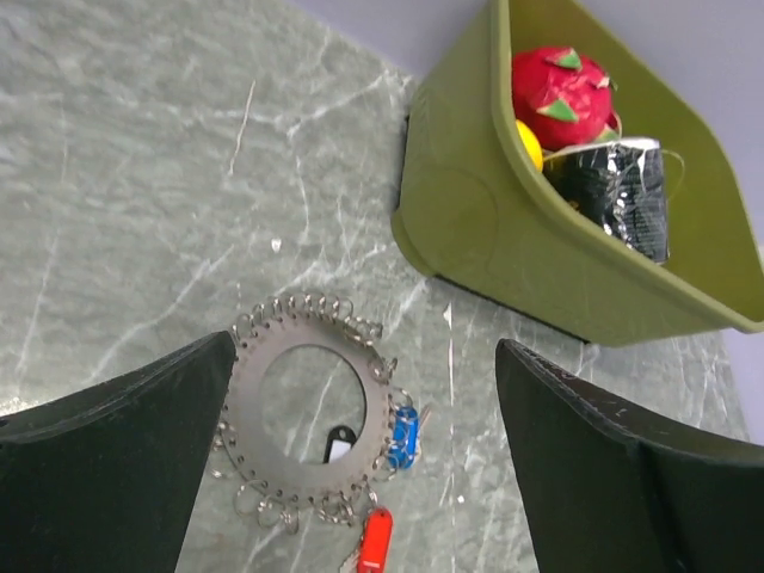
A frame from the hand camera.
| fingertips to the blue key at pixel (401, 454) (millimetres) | 245 |
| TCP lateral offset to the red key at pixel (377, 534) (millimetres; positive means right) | +4 |
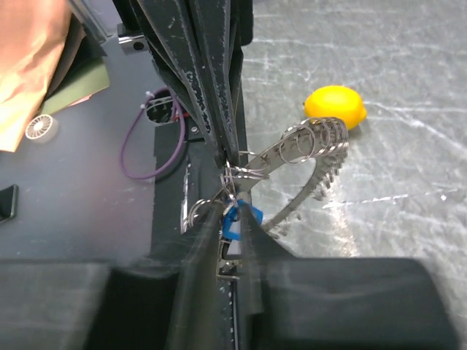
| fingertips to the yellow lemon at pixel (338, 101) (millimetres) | 322 |
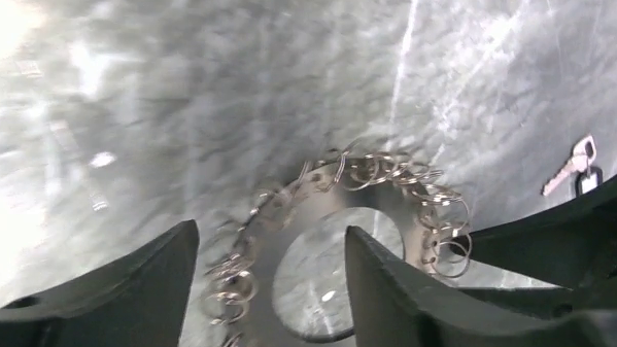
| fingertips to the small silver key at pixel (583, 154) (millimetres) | 260 |
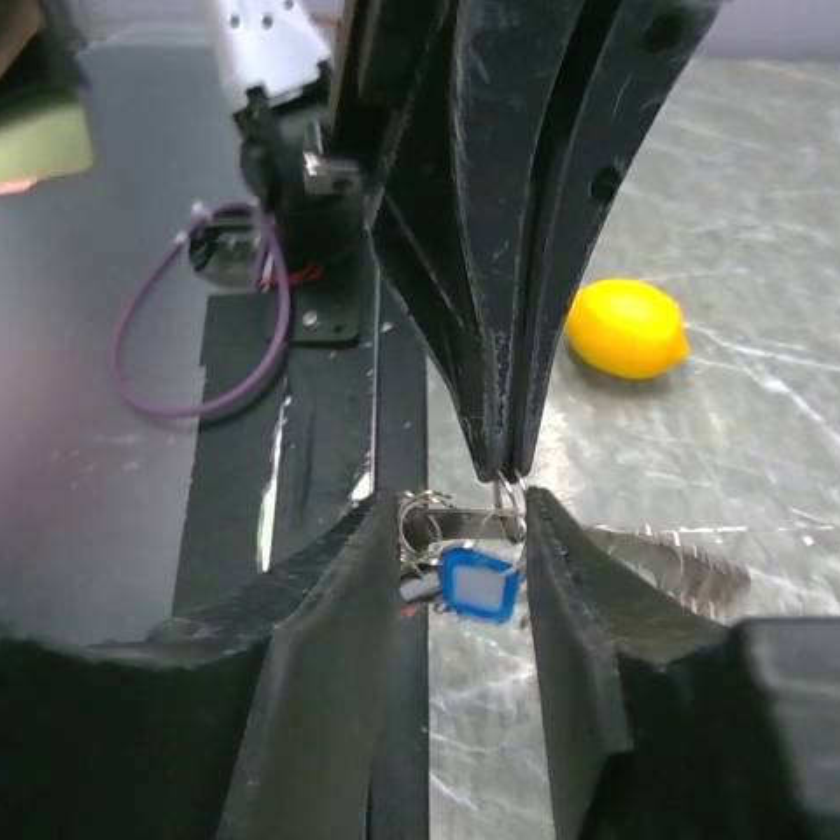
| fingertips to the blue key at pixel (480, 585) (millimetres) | 47 |
